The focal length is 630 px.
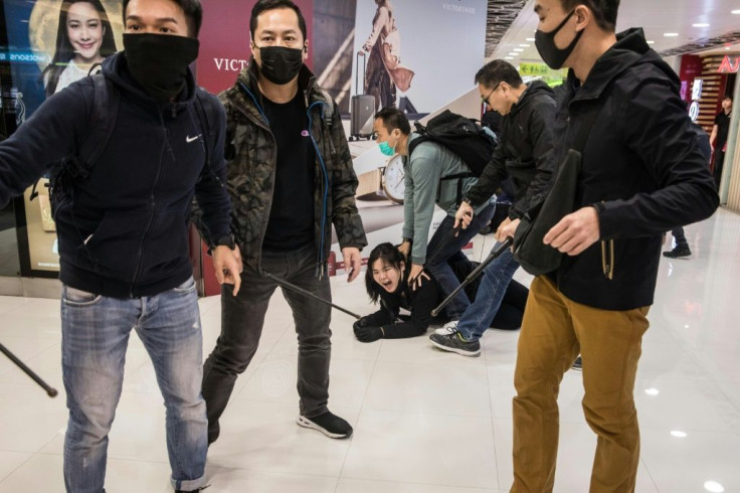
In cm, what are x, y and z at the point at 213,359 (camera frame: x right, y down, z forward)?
(-57, 41, 229)

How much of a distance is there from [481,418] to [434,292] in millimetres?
1153

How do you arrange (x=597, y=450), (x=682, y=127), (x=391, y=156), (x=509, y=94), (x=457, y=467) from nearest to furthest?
(x=682, y=127) < (x=597, y=450) < (x=457, y=467) < (x=509, y=94) < (x=391, y=156)

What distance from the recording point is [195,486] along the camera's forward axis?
2.00m

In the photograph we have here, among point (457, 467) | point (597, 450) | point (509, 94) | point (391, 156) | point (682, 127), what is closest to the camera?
point (682, 127)

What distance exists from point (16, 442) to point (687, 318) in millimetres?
3984

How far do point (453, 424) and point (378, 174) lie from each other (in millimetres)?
2975

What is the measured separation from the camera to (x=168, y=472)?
2271 mm

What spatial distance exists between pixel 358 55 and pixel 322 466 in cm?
351

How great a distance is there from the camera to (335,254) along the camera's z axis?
5117 millimetres

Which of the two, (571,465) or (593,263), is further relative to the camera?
(571,465)

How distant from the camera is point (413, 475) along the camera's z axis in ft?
7.51

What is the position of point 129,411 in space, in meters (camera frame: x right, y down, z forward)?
(-1.05, 0.72, 2.73)

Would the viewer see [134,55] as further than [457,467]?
No

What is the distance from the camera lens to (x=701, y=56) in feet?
48.2

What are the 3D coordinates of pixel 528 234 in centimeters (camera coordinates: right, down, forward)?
(43, -3, 168)

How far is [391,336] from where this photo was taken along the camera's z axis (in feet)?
12.2

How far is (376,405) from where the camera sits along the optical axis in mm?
2852

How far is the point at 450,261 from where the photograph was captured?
405 centimetres

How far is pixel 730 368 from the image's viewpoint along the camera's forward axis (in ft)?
11.1

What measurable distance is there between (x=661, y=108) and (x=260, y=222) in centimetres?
128

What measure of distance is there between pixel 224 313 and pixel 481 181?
1.71 meters
